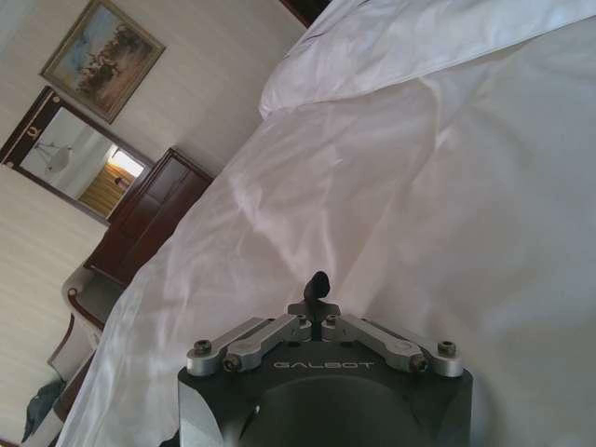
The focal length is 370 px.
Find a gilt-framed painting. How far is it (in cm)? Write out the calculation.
Position in the image: (106, 53)
Edge pixels: (75, 98), (131, 19)
Apparent size = sqrt((131 - 75)^2 + (98 - 19)^2) = 97 px
Real size ≈ 79.3 cm
Distance = focal length * real size / apparent size = 370 * 79.3 / 97 = 302.5 cm
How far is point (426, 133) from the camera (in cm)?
34.6
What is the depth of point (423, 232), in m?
0.244
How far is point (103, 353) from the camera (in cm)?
103.0
